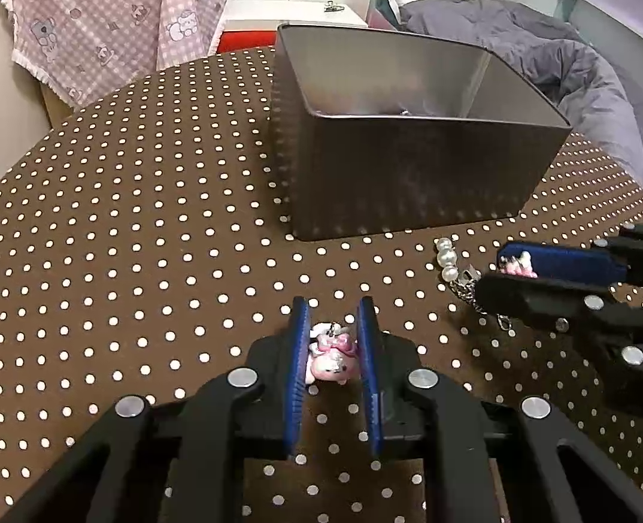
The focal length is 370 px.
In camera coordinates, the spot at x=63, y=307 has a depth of 0.131m.
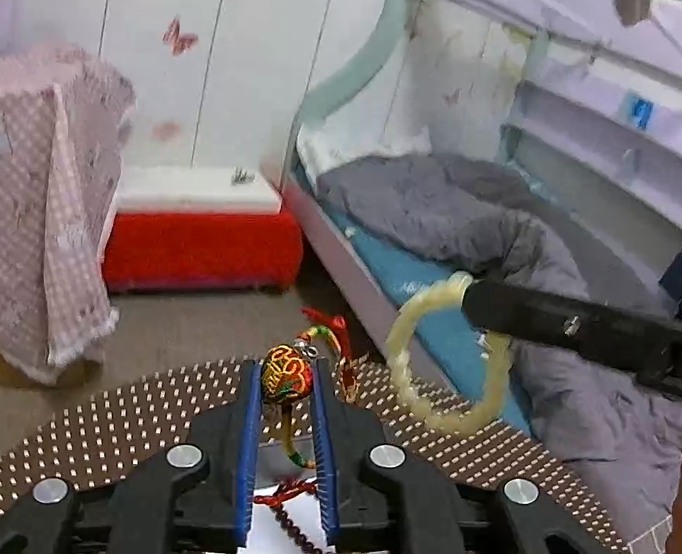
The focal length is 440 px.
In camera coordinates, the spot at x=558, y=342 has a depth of 0.135m.
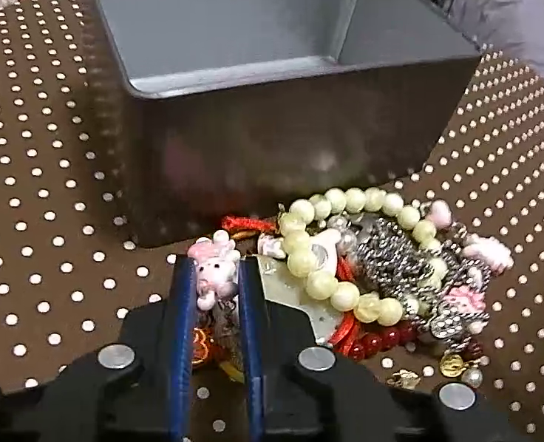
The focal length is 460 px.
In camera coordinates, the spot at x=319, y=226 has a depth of 0.177m.
